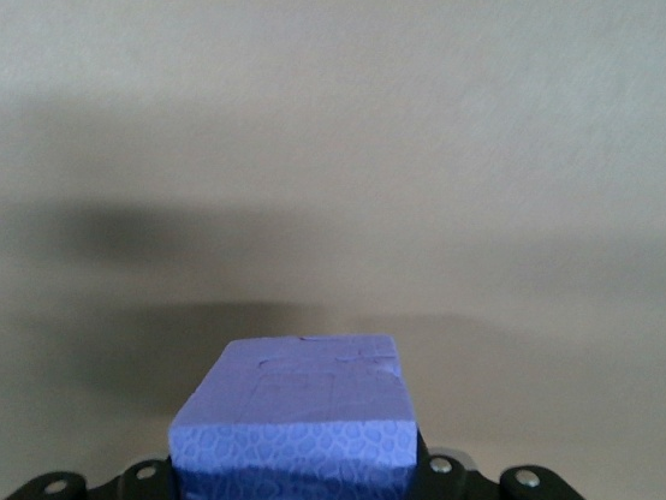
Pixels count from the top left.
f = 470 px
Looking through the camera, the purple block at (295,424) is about 0.107 m away.
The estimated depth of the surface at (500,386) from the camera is 0.254 m.
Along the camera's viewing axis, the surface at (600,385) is 0.250 m out.
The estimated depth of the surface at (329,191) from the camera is 0.238 m.
